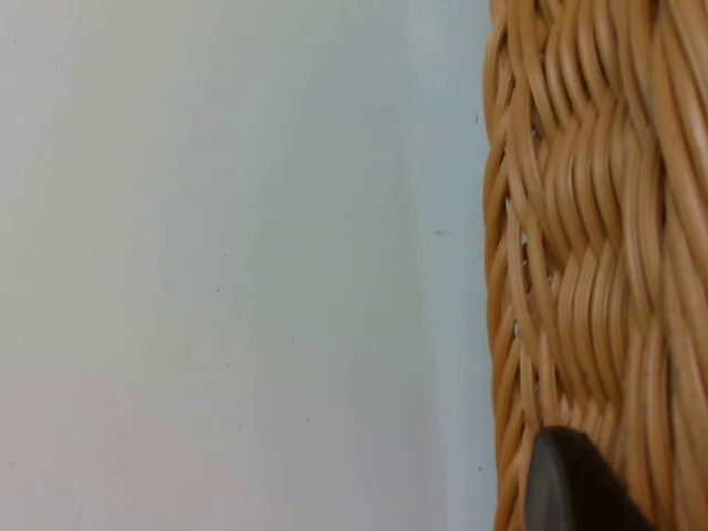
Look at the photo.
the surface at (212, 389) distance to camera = 28 centimetres
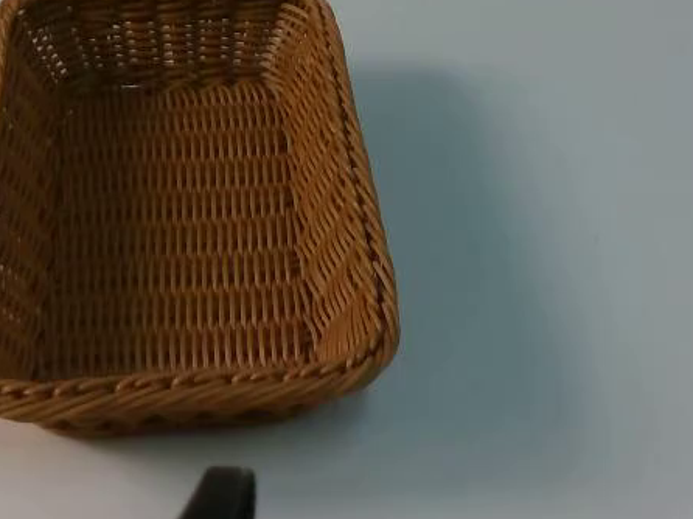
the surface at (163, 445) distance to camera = 43 centimetres
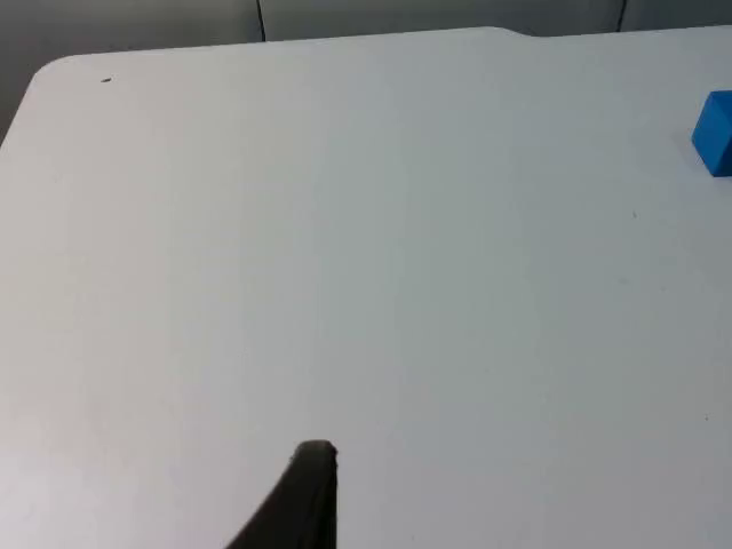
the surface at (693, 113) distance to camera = 65 centimetres
